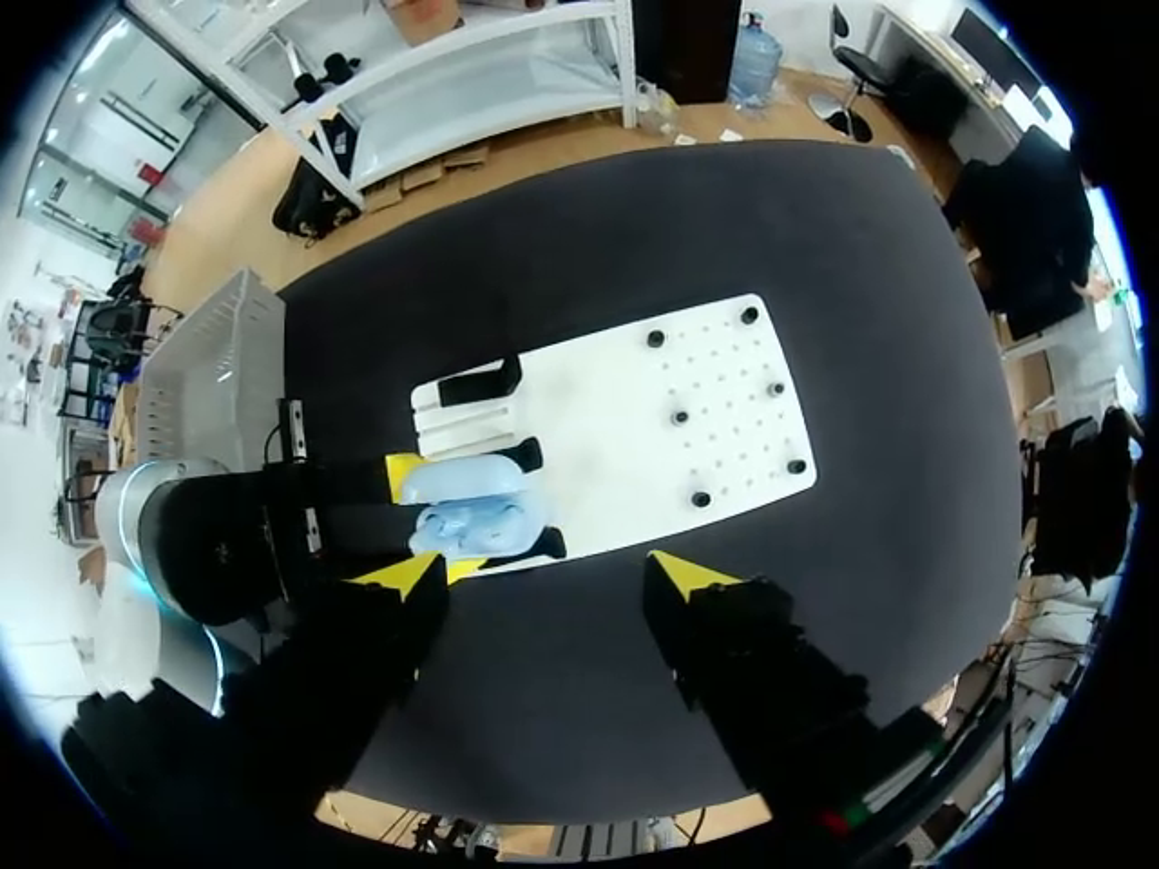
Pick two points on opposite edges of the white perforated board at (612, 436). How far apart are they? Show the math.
True span: about 15.7 cm
Edges: (584, 338), (642, 542)
Apparent span = sqrt((642 - 584)^2 + (542 - 338)^2) = 212 px
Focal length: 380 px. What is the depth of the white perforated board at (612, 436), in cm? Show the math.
Depth = focal length * true span / apparent span = 380 * 15.7 / 212 = 28.1 cm
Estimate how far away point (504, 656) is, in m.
0.268
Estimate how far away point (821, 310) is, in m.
0.264
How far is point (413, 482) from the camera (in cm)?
12.9
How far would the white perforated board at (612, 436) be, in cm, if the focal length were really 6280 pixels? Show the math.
Depth = focal length * true span / apparent span = 6280 * 15.7 / 212 = 465.1 cm
